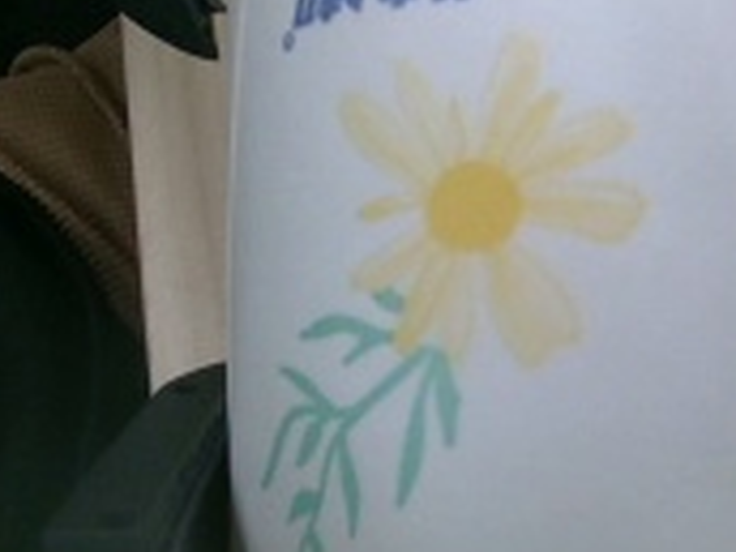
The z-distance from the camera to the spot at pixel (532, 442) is 2 inches.
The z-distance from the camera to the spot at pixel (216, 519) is 3 inches.
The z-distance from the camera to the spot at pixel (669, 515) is 2 inches.
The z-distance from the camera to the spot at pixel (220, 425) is 3 inches.
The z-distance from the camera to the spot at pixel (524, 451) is 2 inches.
